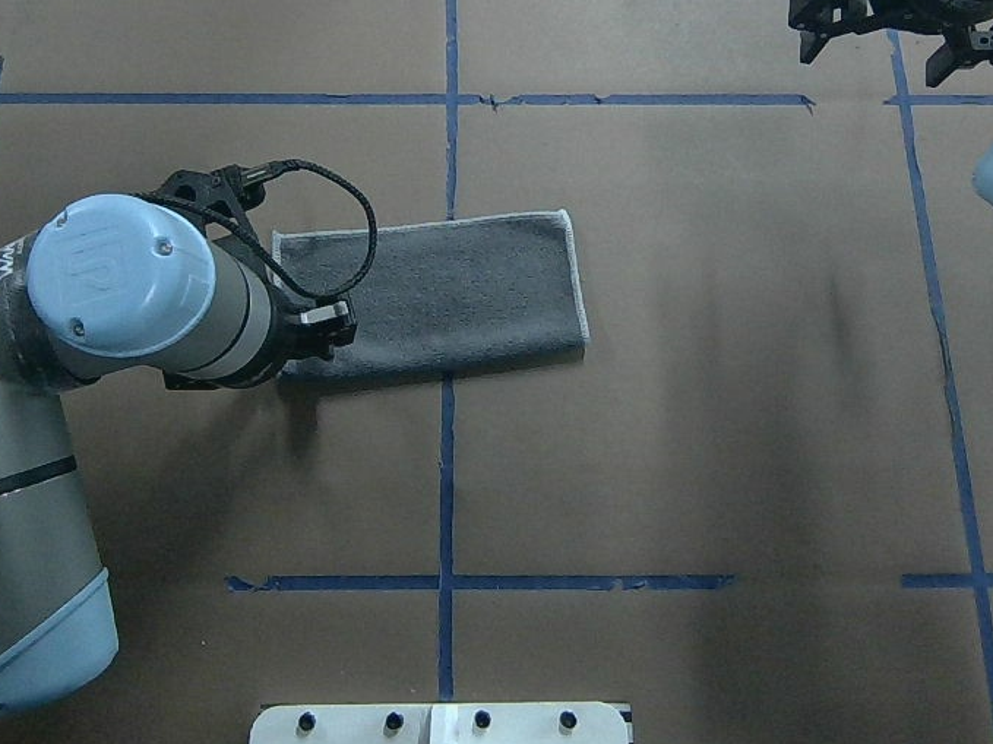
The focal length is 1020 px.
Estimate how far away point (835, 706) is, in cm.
73.0
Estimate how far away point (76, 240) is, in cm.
47.9
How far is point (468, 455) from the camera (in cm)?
79.0
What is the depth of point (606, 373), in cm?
81.4
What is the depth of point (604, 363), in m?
0.817
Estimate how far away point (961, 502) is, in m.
0.781
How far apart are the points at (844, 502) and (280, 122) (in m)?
0.555
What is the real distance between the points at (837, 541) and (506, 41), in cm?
49.3
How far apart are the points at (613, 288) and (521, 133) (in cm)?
15.8
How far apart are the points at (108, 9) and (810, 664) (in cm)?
79.1
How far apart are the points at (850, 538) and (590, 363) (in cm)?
23.3
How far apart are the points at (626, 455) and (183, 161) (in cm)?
44.2
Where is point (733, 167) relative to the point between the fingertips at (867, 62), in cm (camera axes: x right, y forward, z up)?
-5.9, 14.7, -6.8
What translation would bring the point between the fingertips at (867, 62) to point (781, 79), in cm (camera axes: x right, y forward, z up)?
-1.0, 17.2, 1.1
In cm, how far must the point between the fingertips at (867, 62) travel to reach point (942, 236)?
20.6
